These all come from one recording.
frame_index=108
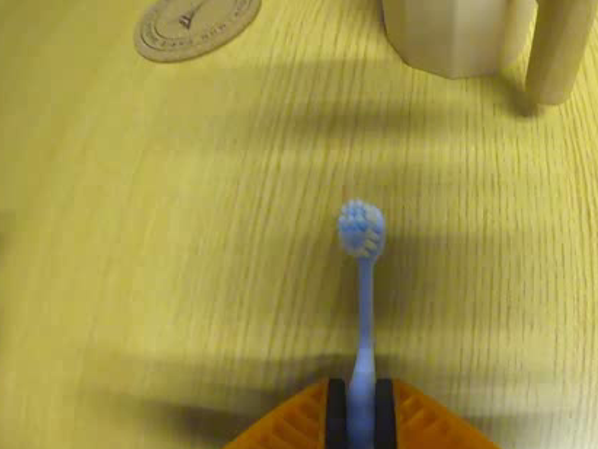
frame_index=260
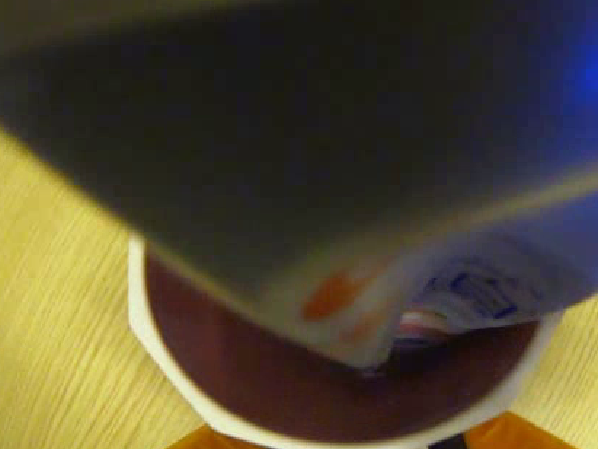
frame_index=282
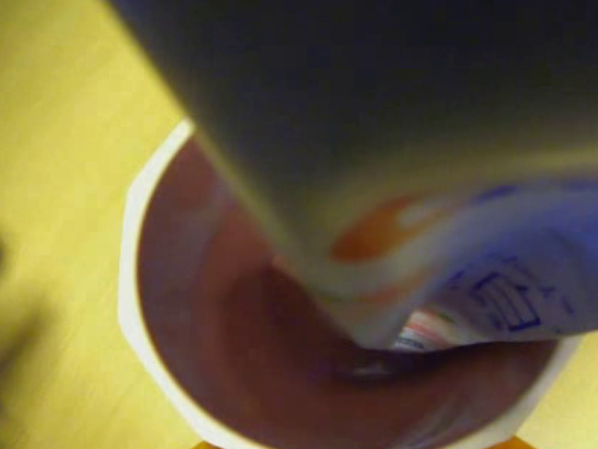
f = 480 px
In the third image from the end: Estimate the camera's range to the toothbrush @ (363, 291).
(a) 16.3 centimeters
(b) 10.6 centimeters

(a)

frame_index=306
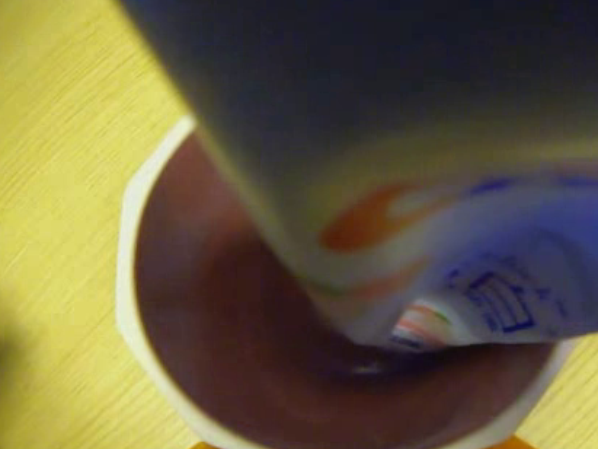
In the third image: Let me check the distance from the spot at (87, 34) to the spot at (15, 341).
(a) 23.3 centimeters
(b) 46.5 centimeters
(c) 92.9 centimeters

(a)

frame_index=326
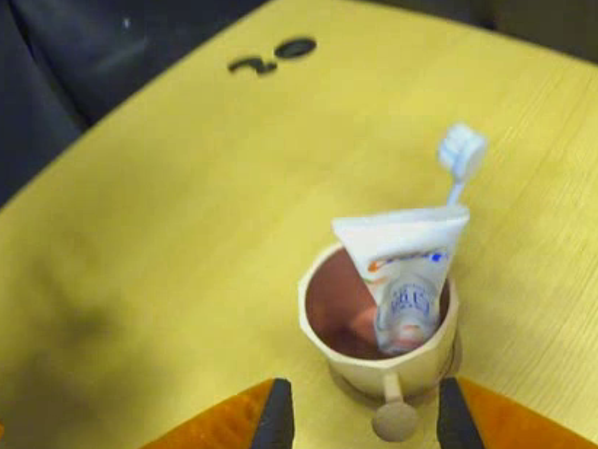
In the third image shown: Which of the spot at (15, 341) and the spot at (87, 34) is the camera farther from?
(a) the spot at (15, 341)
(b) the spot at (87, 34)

(b)

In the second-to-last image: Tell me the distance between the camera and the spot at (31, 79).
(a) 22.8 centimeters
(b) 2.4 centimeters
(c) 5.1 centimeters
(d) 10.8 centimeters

(a)

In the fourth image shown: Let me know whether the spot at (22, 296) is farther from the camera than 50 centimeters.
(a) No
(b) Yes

(a)

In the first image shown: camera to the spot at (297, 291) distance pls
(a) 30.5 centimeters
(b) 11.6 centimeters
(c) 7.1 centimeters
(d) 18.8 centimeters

(d)

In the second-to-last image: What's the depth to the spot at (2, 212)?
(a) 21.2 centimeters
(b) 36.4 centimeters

(a)

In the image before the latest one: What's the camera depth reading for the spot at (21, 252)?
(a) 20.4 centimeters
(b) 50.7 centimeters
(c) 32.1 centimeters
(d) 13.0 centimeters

(a)

